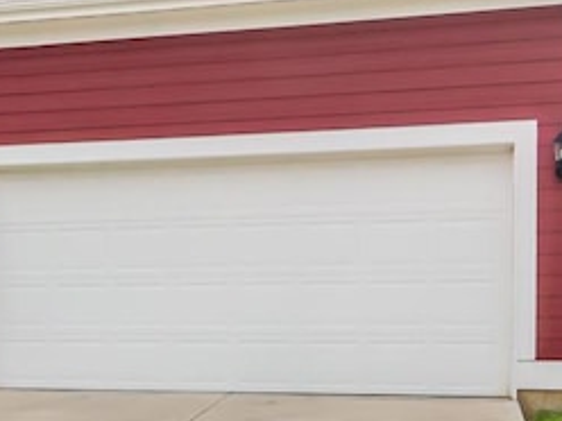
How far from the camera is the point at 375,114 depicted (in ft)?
25.7

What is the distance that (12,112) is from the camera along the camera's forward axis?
827 cm

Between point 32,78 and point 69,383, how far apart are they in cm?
259

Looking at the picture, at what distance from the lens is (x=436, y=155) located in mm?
7851

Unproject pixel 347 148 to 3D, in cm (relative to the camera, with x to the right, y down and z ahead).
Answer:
(50, -48, 783)

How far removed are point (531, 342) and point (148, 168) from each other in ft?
10.6

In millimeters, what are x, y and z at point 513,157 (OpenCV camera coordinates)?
(1704, -403, 7716)

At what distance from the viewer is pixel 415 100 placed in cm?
779

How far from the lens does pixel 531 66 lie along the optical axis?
7643mm

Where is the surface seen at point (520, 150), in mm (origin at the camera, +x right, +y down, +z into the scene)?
(1736, -449, 7639)

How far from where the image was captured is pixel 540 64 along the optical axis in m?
7.63

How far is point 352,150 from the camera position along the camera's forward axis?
7.83 m

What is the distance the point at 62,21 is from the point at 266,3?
5.62 ft

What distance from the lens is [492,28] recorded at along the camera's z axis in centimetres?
769

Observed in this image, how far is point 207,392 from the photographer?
8070 millimetres
